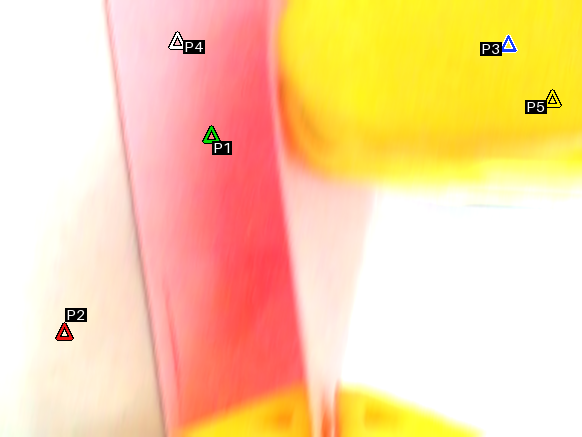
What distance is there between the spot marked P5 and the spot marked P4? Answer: 0.078 metres.
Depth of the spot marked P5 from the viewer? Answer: 0.043 metres.
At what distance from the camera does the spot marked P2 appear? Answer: 0.085 metres.
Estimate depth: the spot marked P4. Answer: 0.106 metres.
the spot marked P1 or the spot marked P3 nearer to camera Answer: The spot marked P3.
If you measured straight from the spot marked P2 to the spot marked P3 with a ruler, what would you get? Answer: 0.069 metres.
